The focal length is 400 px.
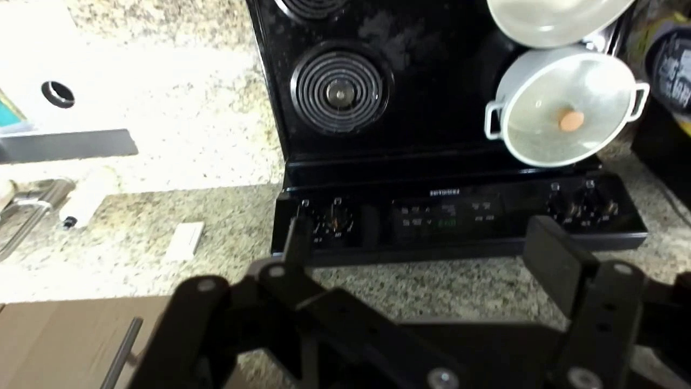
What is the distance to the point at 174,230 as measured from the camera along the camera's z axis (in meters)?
1.03

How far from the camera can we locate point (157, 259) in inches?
38.16

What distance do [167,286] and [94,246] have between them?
0.27 meters

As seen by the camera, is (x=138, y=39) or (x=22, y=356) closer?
(x=22, y=356)

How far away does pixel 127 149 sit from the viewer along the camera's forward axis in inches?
40.84

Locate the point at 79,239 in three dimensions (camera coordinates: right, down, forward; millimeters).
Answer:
(-704, 116, 1040)

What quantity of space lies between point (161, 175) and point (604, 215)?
108.6cm

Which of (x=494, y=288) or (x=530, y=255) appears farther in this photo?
(x=494, y=288)

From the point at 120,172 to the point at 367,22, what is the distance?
2.553ft

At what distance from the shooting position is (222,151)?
104.0 centimetres

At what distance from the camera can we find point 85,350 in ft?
1.53

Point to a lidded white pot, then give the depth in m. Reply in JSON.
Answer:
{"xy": [561, 107], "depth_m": 0.794}

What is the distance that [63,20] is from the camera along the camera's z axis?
2.714 ft

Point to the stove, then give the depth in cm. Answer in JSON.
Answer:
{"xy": [421, 123], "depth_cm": 93.9}

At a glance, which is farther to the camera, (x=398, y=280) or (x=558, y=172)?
(x=558, y=172)

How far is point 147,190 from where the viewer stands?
44.22 inches

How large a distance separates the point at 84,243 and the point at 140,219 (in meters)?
0.14

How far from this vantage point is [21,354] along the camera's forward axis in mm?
466

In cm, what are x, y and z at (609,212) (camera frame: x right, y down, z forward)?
(55.6, 3.7, 84.4)
